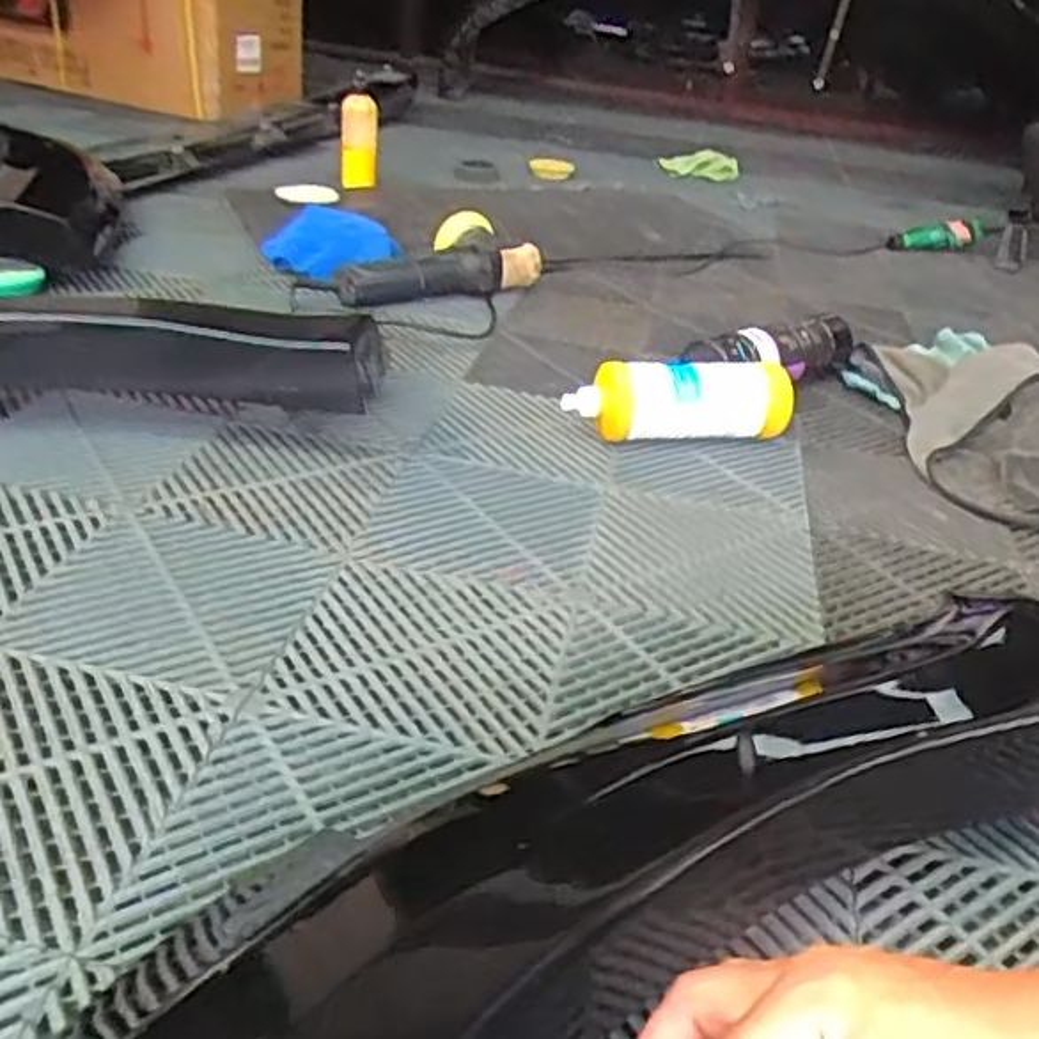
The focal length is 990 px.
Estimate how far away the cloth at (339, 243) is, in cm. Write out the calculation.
Edge pixels: (265, 259), (380, 222)
Actual size ≈ 18.1 cm
Size in pixels = √((380 - 265)² + (259 - 222)²) = 121 px
Distance from the camera = focal length × actual size / size in pixels = 990 × 18.1 / 121 = 148.1 cm
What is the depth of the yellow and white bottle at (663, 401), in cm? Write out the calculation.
Edge pixels: (560, 401), (796, 401)
Actual size ≈ 25.6 cm
Size in pixels = 796 - 560 = 236 px
Distance from the camera = focal length × actual size / size in pixels = 990 × 25.6 / 236 = 107.4 cm
